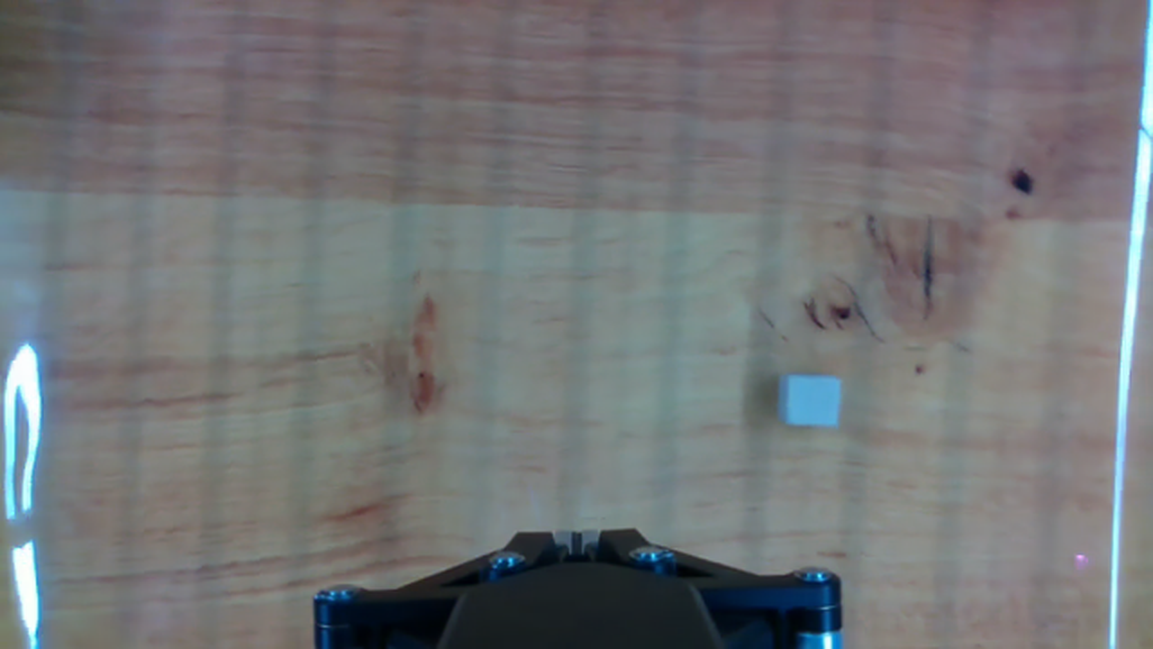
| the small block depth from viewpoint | 330mm. |
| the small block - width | 24mm. |
